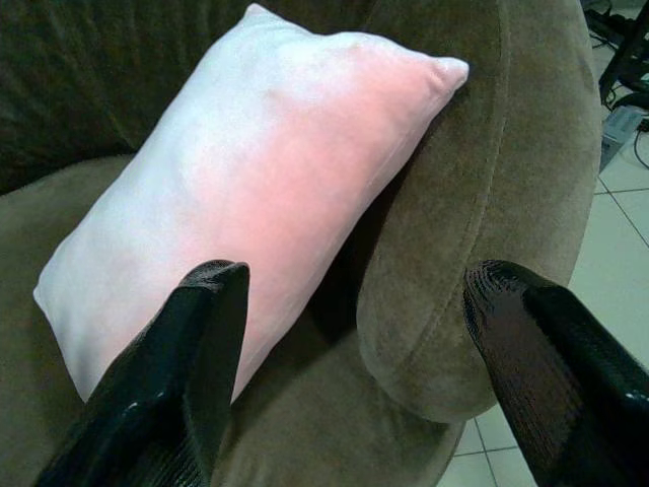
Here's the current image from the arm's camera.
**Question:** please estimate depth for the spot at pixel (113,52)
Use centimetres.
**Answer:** 51.7 cm.

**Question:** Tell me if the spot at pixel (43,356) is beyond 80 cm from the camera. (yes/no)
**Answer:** No.

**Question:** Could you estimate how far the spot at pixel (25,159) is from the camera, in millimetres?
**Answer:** 581 mm.

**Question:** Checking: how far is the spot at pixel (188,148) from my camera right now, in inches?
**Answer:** 12.8 in.

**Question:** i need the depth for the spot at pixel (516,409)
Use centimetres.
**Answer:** 8.0 cm.

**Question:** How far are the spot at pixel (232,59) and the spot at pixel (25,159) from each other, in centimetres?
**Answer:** 41.4 cm.

